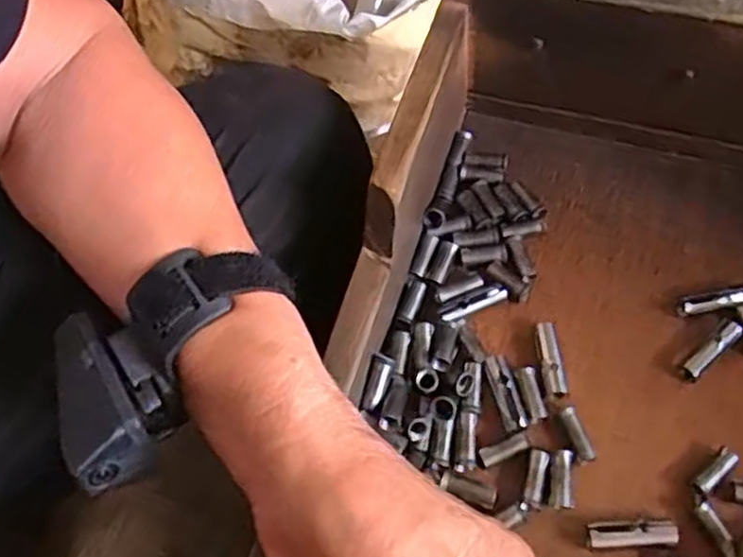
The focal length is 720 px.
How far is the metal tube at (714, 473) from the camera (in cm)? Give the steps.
Edges: (734, 452), (696, 494)
Real size: about 2.6 cm
Apparent size = sqrt((734 - 696)^2 + (494 - 452)^2) = 57 px
Depth = focal length * real size / apparent size = 720 * 2.6 / 57 = 32.8 cm
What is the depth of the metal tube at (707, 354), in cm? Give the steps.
Edges: (683, 378), (739, 323)
Real size: about 3.9 cm
Apparent size = sqrt((739 - 683)^2 + (378 - 323)^2) = 78 px
Depth = focal length * real size / apparent size = 720 * 3.9 / 78 = 36.0 cm
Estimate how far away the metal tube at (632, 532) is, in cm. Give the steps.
Edges: (585, 536), (679, 532)
Real size: about 4.0 cm
Apparent size = sqrt((679 - 585)^2 + (536 - 532)^2) = 94 px
Depth = focal length * real size / apparent size = 720 * 4.0 / 94 = 30.6 cm
